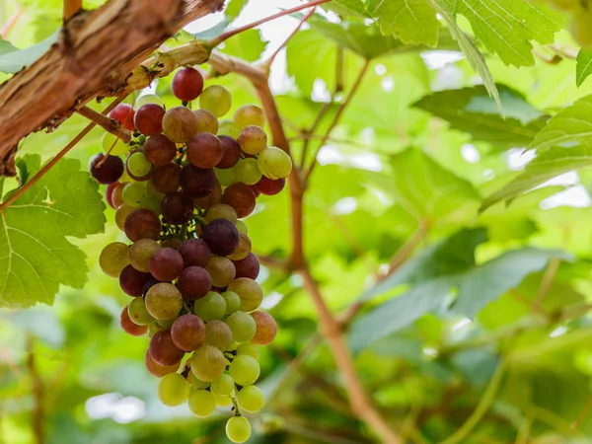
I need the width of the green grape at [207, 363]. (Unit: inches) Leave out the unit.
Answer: 0.7
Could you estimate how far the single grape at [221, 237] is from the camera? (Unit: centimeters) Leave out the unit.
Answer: 47.4
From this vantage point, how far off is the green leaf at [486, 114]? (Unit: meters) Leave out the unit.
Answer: 0.695
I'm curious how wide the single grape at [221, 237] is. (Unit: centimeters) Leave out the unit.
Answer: 1.9
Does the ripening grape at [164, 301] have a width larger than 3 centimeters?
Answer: No
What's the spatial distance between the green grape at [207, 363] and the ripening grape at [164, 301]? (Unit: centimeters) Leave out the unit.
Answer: 3.6
